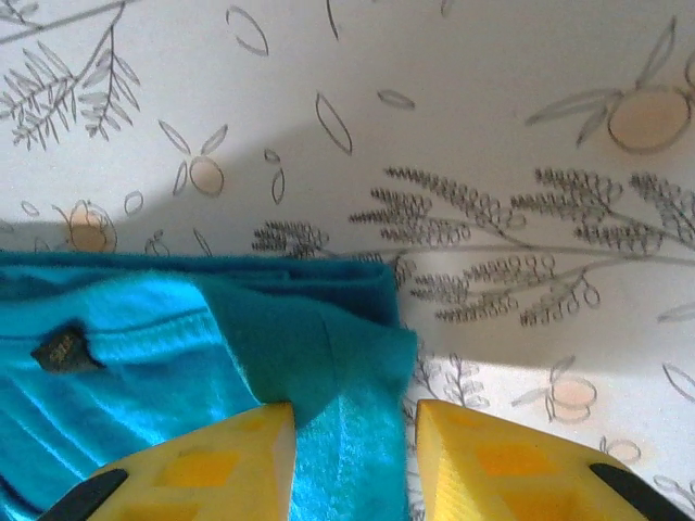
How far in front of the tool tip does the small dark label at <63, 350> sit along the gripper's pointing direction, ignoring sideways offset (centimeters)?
2.6
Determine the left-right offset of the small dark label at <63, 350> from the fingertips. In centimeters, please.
8.1 to the left
